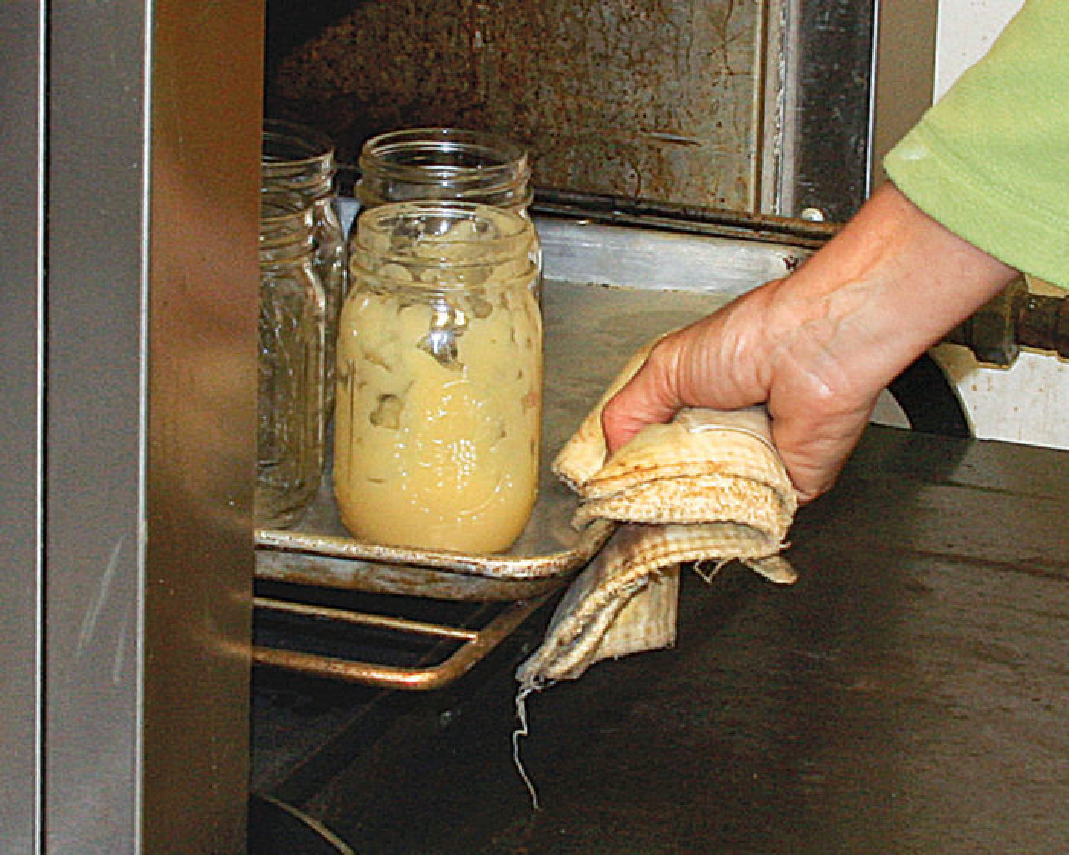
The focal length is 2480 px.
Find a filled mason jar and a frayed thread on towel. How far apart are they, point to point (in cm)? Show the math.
Filled mason jar: pixel (439, 379), depth ≈ 113.4 cm
Frayed thread on towel: pixel (519, 735), depth ≈ 123.5 cm
Offset across the image ≈ 17.9 cm
Depth offset = 123.5 - 113.4 = 10.1 cm
Straight-line distance = √(offset across the image² + depth offset²) = √(17.9² + 10.1²) = 20.6 cm
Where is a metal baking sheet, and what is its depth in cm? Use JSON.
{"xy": [578, 368], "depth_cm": 143.3}
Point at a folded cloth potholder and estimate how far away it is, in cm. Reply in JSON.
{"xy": [660, 527], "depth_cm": 111.9}
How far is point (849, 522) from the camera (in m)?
1.515
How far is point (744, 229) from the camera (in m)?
1.601
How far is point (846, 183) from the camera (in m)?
1.623
